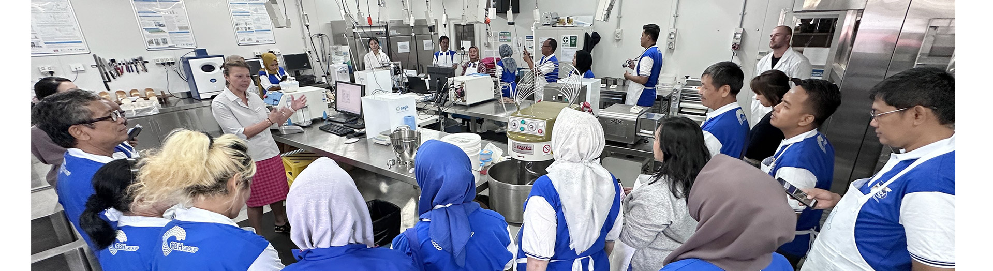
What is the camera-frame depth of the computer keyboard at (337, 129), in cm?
310.2
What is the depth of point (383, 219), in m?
2.439
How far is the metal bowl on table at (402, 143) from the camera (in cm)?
232.6
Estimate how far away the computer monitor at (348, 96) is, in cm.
329.1
